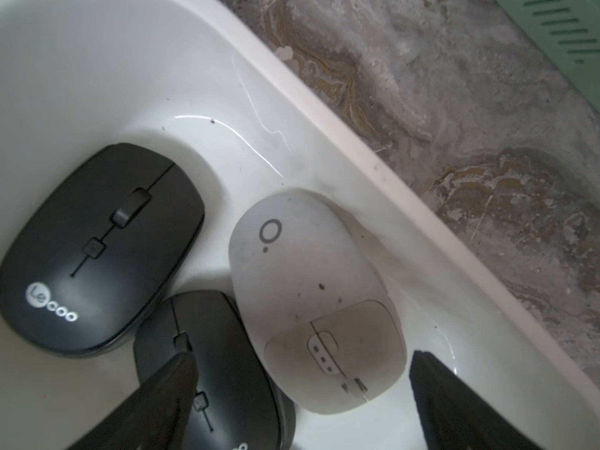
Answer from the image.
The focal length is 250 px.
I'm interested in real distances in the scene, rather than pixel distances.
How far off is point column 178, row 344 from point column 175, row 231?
4.6 cm
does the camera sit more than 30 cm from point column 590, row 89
No
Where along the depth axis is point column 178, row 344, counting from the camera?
11.1 cm
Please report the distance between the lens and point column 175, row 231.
10.8 cm
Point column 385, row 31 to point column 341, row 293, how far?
12.8 cm
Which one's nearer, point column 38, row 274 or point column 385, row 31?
Point column 38, row 274
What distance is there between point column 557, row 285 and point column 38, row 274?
26.2 cm
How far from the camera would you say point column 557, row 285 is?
14.9 cm
